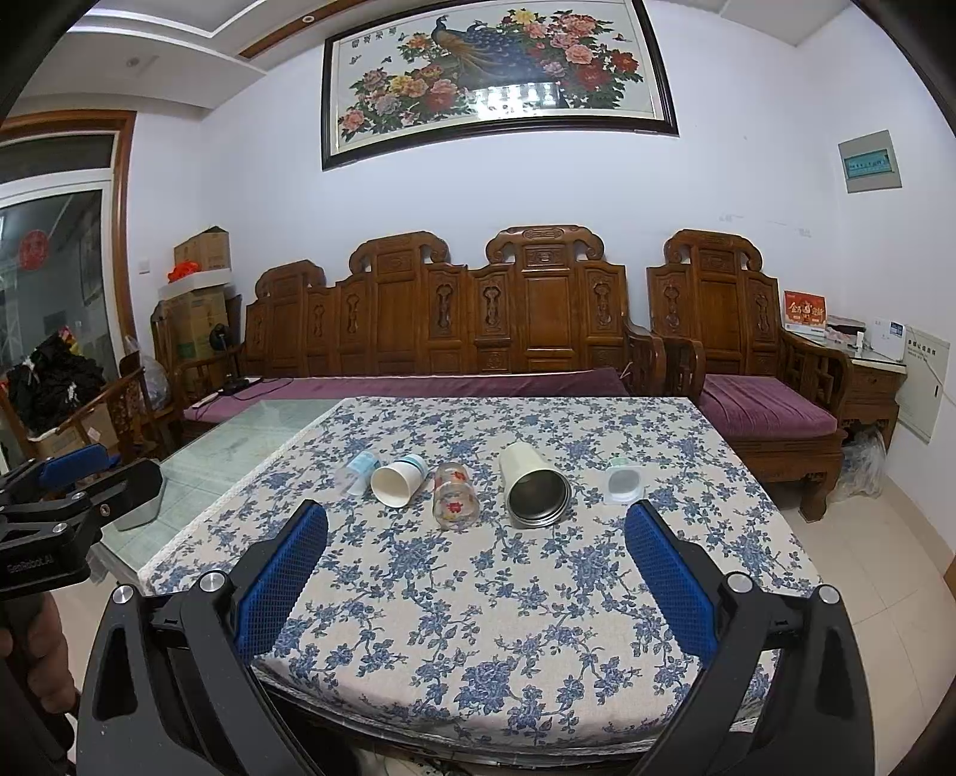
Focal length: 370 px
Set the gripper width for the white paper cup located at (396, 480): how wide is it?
6.2 centimeters
